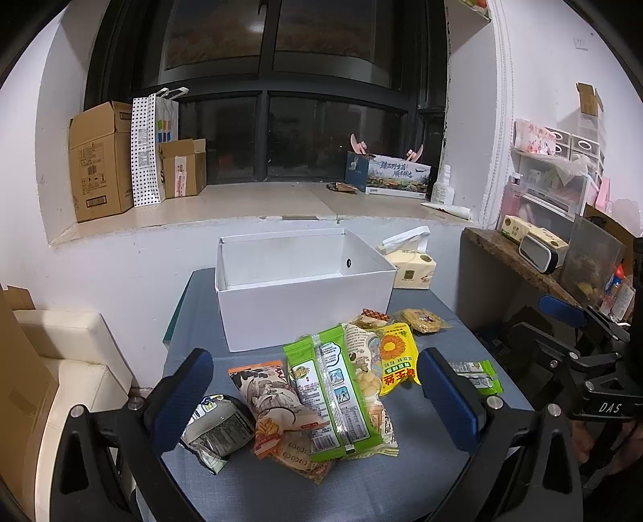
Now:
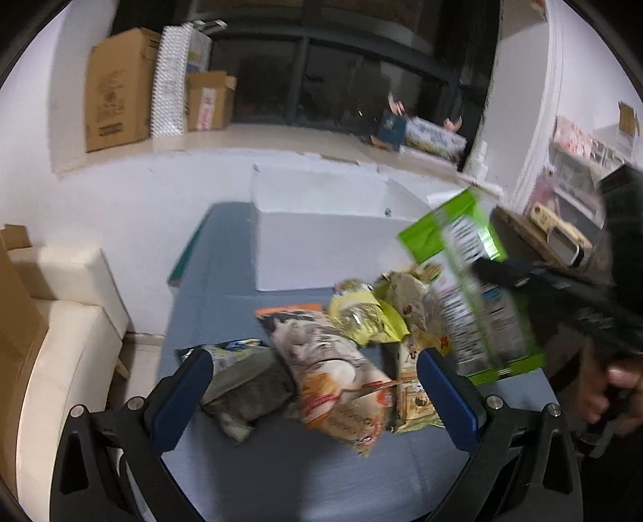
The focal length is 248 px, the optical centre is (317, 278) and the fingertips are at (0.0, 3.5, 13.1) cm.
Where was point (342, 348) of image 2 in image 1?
[284, 398]
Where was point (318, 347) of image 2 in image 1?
[266, 399]
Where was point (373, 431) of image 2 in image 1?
[321, 462]
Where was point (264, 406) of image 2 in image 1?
[232, 445]
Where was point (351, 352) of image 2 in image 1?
[291, 401]
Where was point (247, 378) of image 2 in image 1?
[216, 423]
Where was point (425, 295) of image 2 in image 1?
[370, 340]
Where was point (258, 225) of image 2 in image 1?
[218, 301]
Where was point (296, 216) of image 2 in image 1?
[250, 291]
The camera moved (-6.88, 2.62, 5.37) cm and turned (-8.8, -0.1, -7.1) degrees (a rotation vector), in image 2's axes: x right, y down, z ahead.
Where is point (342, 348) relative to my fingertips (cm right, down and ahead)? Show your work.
Same point in image 1: (284, 398)
Lens distortion: too large to triangulate
Depth by eye ≈ 20.0 cm
Right of the camera ≈ 2.1 cm
Down from the camera ≈ 5.8 cm
From the fingertips = (right, down, depth) - fingertips = (2.1, 5.8, 20.0) - (0.0, 3.5, 13.1) = (2.1, 2.3, 6.9) cm
Is that point where the fingertips would close? no
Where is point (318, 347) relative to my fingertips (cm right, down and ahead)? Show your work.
Same point in image 1: (266, 399)
Lens distortion: too large to triangulate
Depth by eye ≈ 20.5 cm
Right of the camera ≈ 0.1 cm
Down from the camera ≈ 5.9 cm
From the fingertips = (right, down, depth) - fingertips = (0.1, 5.9, 20.5) - (0.0, 3.5, 13.1) = (0.1, 2.4, 7.4) cm
Is that point where the fingertips would close? no
